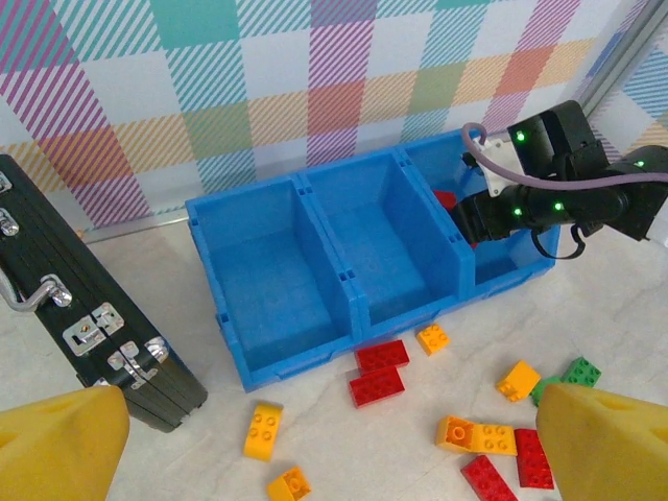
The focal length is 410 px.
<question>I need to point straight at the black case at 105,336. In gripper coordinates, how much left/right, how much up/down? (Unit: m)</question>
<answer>0.176 meters left, then 0.129 meters down</answer>
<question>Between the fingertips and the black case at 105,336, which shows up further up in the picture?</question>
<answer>the black case at 105,336</answer>
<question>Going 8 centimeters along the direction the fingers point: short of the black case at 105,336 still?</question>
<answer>yes</answer>
